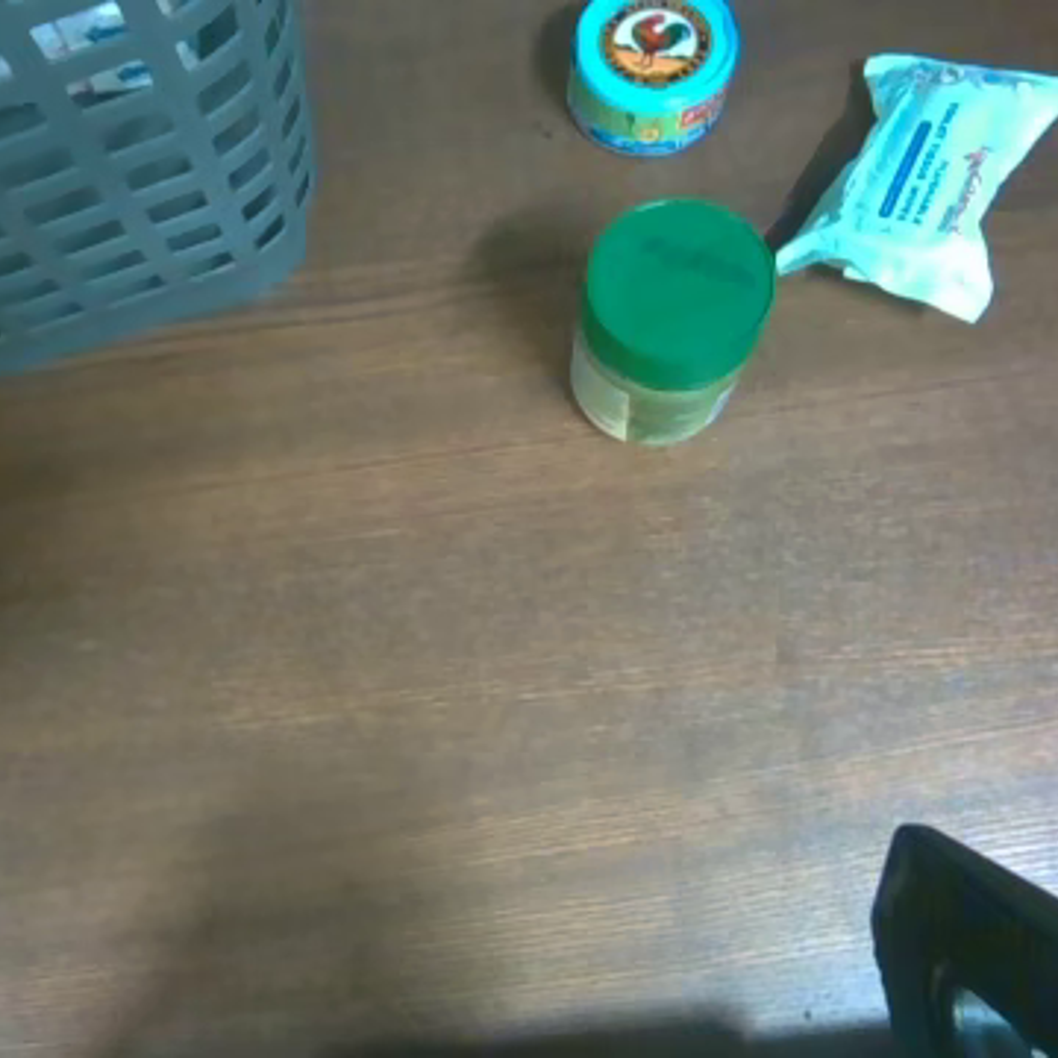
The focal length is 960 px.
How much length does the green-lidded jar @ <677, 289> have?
around 97 millimeters
